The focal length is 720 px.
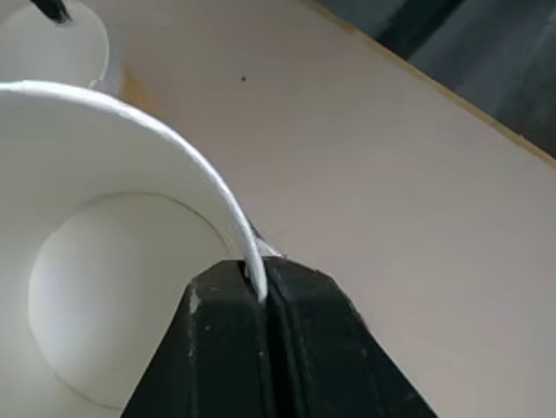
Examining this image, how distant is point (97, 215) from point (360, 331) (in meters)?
0.09

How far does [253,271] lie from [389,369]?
0.070 feet

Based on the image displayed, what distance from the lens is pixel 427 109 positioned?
346 mm

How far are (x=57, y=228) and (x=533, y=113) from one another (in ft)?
1.56

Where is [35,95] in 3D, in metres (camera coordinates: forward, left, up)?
(0.085, 0.030, 0.014)

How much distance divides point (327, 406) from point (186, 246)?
0.300 ft

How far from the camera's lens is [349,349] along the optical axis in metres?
0.07

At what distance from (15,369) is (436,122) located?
0.25 metres

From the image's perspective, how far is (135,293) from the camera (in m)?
0.15

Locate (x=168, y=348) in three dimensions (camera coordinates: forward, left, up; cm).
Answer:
(7.1, 1.1, -1.4)

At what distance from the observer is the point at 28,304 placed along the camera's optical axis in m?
0.15

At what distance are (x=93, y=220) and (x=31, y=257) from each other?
1.6 cm

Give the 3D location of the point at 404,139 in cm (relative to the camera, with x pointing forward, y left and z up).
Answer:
(34.4, -5.7, 3.2)

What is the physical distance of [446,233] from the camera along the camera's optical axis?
32.6 centimetres

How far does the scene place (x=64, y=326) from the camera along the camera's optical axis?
0.15 metres

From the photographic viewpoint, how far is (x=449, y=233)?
32.6 cm

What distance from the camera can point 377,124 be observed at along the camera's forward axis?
0.35 metres

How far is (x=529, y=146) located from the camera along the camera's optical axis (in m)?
0.33
